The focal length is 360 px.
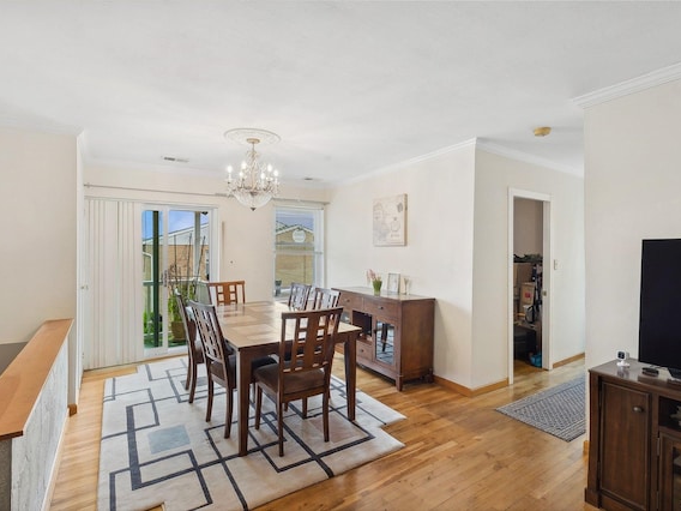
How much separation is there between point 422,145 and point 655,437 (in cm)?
287

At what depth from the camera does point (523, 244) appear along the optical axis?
4959mm

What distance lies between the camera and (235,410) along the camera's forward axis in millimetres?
3177

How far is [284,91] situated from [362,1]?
39.3 inches

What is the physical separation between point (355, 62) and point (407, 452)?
2550 mm

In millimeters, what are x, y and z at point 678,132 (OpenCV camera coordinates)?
(1988, -724, 2088)

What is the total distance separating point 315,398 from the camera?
3381 mm

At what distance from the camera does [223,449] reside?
8.22 feet

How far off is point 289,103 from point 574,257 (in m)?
3.96

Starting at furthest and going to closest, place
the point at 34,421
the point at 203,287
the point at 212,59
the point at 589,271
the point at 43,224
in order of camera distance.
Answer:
the point at 203,287 → the point at 43,224 → the point at 589,271 → the point at 212,59 → the point at 34,421

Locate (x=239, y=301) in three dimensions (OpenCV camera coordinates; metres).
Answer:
(-1.40, 0.64, 4.93)

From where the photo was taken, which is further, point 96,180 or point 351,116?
point 96,180

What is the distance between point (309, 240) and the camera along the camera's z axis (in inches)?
239

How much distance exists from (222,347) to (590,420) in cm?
237

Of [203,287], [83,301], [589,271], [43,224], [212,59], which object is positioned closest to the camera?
[212,59]

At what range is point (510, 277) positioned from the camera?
376 centimetres

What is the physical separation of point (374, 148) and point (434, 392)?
2.59 metres

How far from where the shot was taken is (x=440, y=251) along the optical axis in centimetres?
382

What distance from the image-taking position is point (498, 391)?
142 inches

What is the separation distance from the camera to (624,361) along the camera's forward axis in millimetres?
2057

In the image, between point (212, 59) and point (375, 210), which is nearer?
point (212, 59)

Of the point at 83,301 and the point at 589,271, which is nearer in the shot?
the point at 589,271

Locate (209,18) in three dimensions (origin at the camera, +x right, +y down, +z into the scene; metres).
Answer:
(-0.61, -1.10, 1.65)
